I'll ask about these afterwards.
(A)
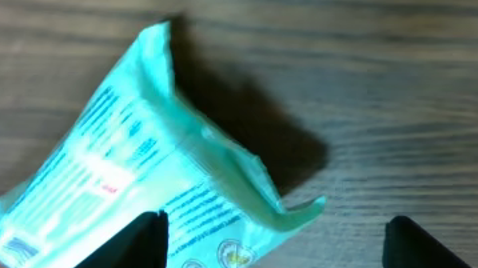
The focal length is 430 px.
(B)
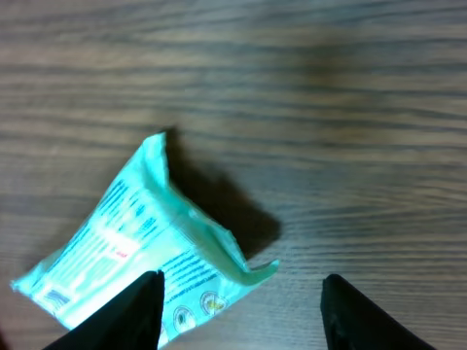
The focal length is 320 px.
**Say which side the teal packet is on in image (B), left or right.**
left

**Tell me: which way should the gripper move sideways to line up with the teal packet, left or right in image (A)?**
left

